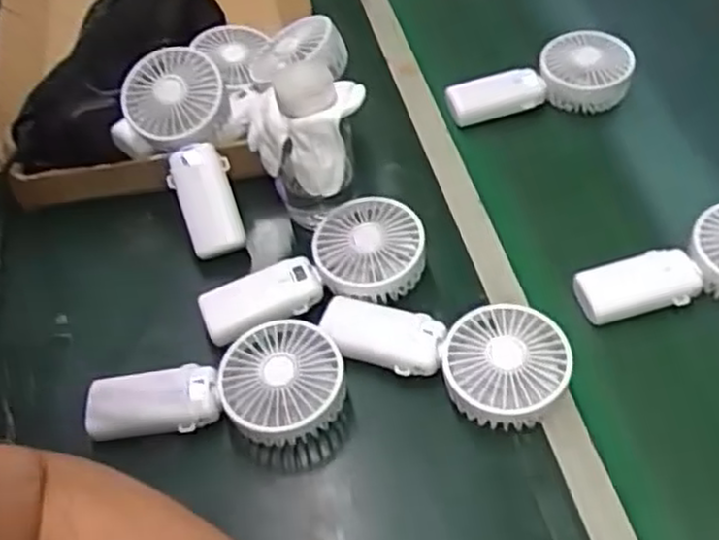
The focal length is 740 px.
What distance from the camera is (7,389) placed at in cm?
57.4

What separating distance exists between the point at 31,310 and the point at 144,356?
111 millimetres

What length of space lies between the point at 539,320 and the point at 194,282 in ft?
0.888

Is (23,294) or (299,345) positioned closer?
(299,345)

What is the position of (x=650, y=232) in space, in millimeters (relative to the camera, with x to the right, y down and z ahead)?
(268, -34, 686)

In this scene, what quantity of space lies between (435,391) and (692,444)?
20.1 centimetres

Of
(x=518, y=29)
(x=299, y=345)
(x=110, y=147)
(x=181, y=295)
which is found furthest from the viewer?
(x=518, y=29)

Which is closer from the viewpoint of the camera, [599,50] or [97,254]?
[97,254]

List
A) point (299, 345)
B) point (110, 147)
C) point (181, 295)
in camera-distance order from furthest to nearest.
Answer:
point (110, 147) > point (181, 295) > point (299, 345)

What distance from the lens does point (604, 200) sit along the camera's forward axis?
69.0 cm

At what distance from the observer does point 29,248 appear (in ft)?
2.084

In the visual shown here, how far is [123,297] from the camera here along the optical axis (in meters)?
0.599

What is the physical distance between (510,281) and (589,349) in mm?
94

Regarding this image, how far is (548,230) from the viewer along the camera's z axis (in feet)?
2.252

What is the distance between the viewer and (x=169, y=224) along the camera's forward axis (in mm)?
640

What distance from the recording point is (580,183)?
0.699 m

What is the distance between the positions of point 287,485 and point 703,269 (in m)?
0.368

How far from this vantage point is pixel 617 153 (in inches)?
28.01

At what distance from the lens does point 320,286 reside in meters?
0.578

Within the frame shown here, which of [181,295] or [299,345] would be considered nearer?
[299,345]

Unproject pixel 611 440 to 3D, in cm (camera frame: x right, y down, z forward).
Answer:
(19.5, 13.1, 57.4)

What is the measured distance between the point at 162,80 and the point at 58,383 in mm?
264

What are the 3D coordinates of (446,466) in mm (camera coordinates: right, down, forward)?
(62, 140, 531)
